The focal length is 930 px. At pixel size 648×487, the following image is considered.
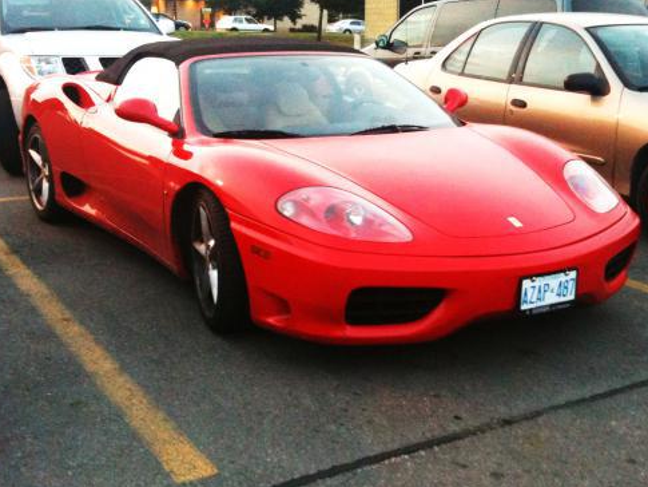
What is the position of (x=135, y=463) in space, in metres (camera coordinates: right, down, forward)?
(-0.60, 0.70, 2.98)

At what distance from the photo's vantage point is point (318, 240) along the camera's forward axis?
11.6 feet

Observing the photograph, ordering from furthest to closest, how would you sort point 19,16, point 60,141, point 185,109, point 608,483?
1. point 19,16
2. point 60,141
3. point 185,109
4. point 608,483

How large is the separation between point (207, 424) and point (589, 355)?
5.41 feet

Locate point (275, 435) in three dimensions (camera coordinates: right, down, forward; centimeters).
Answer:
(-16, 65, 317)

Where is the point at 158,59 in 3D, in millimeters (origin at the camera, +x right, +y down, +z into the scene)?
(-891, -989, 5061)

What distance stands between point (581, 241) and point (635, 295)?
110 centimetres

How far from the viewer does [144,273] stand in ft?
16.9

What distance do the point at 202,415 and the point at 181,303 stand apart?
135cm

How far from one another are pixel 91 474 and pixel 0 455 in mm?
347

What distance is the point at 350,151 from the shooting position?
4141mm

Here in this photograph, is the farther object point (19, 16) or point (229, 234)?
point (19, 16)

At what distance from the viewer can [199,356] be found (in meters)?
3.91

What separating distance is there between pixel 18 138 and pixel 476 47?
3.92 m

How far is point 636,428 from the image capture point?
3178mm

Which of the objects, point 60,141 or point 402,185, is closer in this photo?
point 402,185

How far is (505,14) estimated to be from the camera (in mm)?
9753

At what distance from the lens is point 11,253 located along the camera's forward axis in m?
5.52

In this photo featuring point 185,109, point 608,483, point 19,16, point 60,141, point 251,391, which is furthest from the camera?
point 19,16

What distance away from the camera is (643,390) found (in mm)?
3504

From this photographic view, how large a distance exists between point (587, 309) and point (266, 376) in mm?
1693

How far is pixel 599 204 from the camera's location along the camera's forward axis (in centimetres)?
414

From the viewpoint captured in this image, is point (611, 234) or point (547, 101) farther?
point (547, 101)
